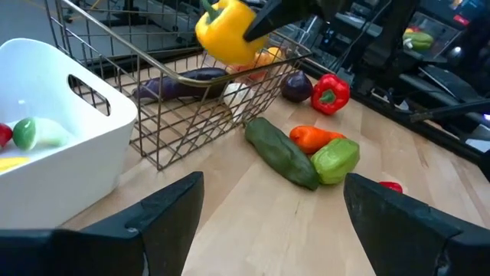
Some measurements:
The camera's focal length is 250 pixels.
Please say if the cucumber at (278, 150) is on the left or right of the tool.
Right.

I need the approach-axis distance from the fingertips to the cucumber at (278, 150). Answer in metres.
~0.21 m.

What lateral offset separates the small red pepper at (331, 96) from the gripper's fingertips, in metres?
0.16 m to the right.

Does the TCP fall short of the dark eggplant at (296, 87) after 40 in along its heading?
No.

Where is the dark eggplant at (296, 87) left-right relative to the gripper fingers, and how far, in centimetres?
9 cm to the right.

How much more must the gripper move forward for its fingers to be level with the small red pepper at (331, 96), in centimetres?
~41 cm.

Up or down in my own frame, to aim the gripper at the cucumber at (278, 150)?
Down.

